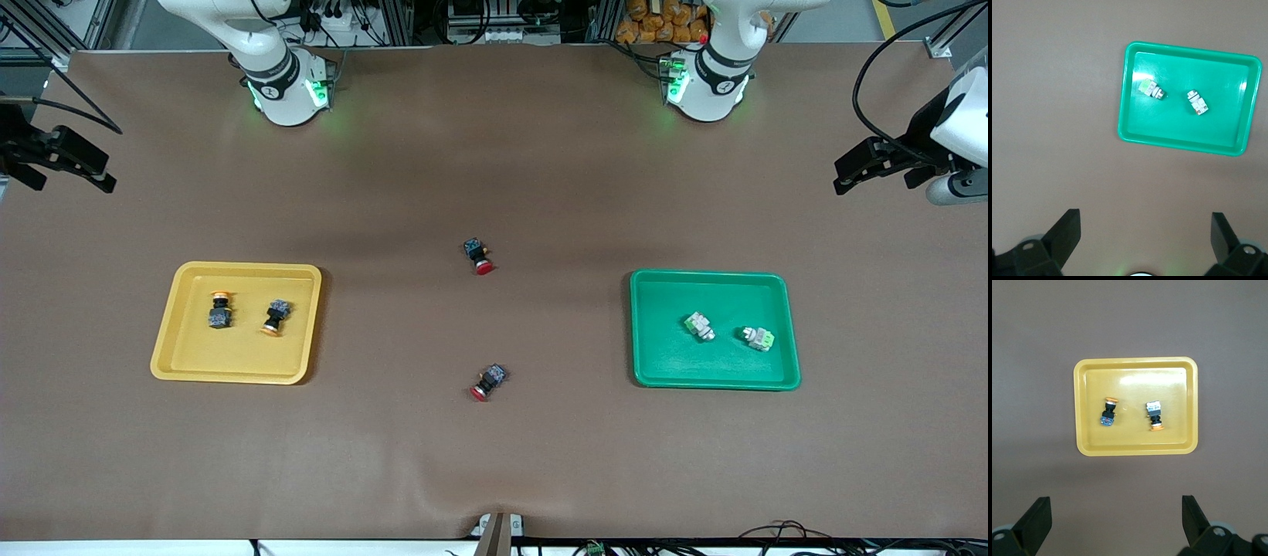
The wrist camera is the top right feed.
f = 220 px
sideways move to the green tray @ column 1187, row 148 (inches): 3.2 right
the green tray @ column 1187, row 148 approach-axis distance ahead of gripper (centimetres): 42.4
